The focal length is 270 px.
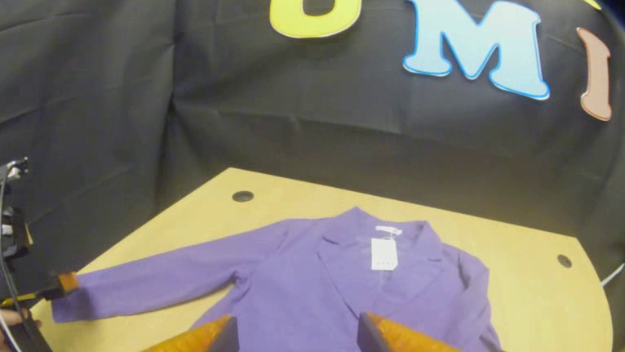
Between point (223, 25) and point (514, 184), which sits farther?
point (223, 25)

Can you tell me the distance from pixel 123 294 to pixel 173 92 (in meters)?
0.818

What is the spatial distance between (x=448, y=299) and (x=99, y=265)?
0.578m

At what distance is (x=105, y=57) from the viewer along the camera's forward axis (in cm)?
56.1

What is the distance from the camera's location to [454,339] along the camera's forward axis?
0.238m

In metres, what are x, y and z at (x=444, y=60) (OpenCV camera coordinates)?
(0.304, -0.307, 0.495)

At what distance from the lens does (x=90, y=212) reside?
2.137ft

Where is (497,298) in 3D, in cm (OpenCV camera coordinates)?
(31.8, 21.9, 31.2)

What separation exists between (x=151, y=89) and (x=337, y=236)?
830 mm

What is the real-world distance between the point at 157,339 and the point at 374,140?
628 mm

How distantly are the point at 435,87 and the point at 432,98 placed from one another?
0.100 ft

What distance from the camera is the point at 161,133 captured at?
2.768 feet

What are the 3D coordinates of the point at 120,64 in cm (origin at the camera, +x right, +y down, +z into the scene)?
(-61.8, -44.7, 61.8)

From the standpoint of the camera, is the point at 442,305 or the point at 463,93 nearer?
the point at 442,305

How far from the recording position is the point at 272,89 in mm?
694

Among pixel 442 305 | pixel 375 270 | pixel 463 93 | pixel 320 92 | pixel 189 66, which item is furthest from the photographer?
pixel 189 66

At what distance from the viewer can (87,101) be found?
56.4 cm

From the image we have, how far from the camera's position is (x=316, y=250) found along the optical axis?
1.405ft

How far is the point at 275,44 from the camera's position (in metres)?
0.645

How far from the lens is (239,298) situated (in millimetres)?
309

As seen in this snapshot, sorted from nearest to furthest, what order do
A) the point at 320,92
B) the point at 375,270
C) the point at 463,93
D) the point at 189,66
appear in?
1. the point at 375,270
2. the point at 463,93
3. the point at 320,92
4. the point at 189,66

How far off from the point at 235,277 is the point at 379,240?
10.57 inches
